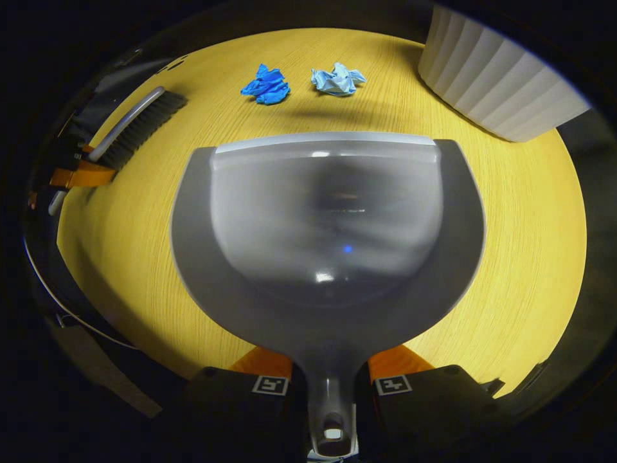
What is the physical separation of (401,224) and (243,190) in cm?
11.9

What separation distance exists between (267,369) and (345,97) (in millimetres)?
243

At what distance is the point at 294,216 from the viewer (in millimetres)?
142

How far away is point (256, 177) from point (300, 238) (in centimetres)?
6.2

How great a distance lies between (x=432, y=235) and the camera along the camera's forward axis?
0.129 meters

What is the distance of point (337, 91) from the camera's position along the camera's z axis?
0.488 feet

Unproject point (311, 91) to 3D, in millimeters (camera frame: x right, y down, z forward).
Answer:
(-1, -160, 162)

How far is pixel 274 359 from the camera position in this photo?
8.9cm

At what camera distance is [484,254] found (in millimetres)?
118

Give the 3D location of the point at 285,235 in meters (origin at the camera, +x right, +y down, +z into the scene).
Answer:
(-0.016, 0.003, 0.142)

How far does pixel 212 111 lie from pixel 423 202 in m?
0.236

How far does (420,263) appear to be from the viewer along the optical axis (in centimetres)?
12.8

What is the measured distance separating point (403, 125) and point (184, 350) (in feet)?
1.025

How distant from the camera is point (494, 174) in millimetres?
125

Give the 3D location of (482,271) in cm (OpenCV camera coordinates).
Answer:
(13.7, 3.6, 11.6)

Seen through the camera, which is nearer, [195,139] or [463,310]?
[463,310]

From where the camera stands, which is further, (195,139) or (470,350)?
(195,139)

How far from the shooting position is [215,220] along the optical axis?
0.149m

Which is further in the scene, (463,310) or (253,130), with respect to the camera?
(253,130)

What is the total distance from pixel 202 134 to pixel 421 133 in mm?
210

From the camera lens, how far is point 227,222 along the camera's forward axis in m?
0.148
